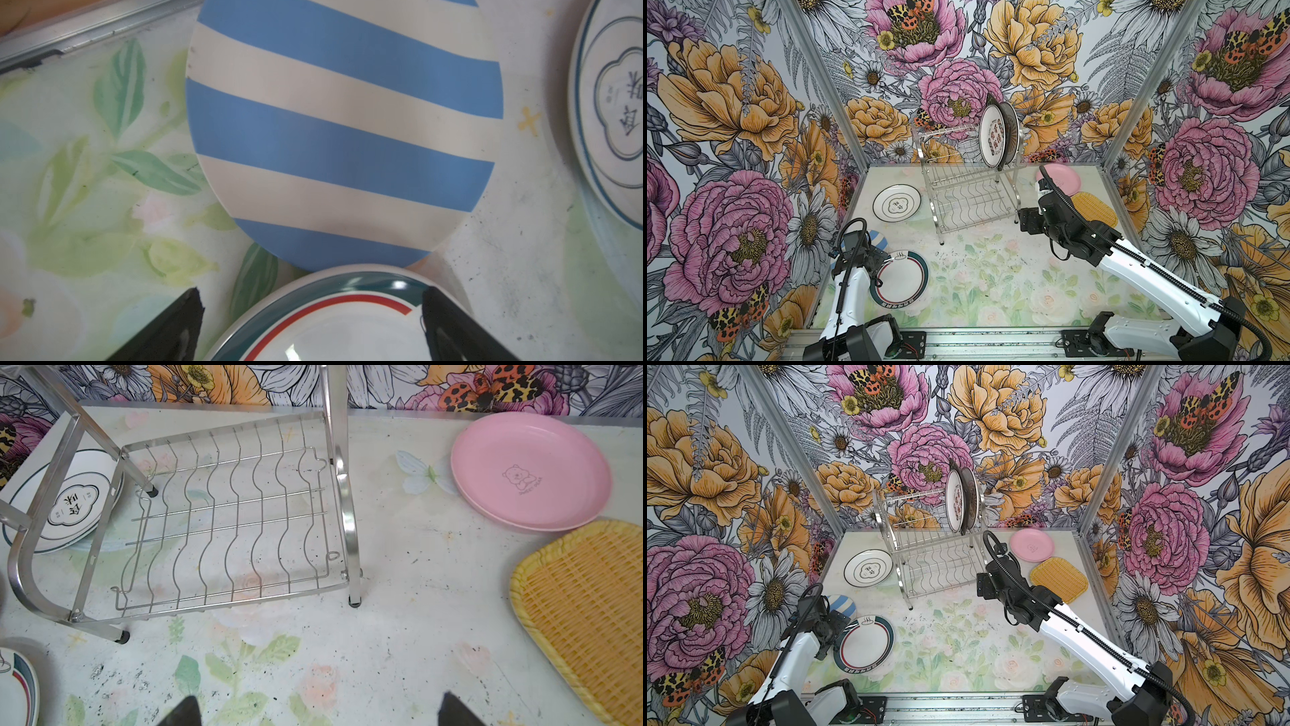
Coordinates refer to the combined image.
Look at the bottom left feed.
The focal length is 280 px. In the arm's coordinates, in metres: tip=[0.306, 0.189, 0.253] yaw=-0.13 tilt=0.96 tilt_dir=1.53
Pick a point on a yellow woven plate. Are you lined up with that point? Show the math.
Yellow woven plate: pixel (633, 631)
Where the gripper would land if it went straight down: (343, 708)
Gap right in the image ≈ 0.309 m
Gap up in the image ≈ 0.067 m
Image right, in the arm's axes = (cos(yaw), sin(yaw)) = (cos(-0.13), sin(-0.13)) = (0.992, -0.130)
Image up, in the arm's axes = (-sin(yaw), cos(yaw)) = (0.130, 0.992)
Move = gap right * image right + gap up * image up = 0.309 * (0.992, -0.130) + 0.067 * (0.130, 0.992) = (0.315, 0.026) m
Target = tip + move = (0.306, 0.189) + (0.315, 0.026) = (0.621, 0.215) m
Distance to move = sqrt(0.315^2 + 0.026^2) = 0.316 m
Lined up (within 0.02 m)? 0.316 >= 0.02, so no
